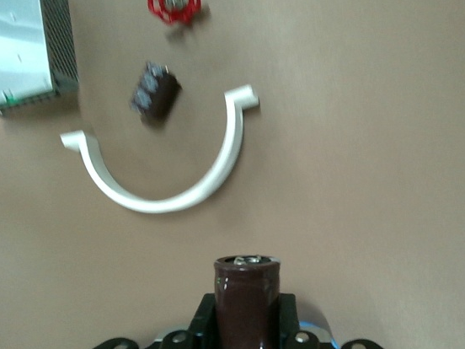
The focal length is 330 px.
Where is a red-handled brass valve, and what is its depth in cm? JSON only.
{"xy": [171, 8], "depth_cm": 29.9}
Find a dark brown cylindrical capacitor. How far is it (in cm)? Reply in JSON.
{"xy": [246, 279], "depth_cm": 13.0}
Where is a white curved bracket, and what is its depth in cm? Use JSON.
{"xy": [243, 98], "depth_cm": 29.0}
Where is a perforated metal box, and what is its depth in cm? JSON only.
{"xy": [36, 67], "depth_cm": 31.0}
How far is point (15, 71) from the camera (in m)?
0.31
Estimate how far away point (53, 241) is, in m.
0.35
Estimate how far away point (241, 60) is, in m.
0.31
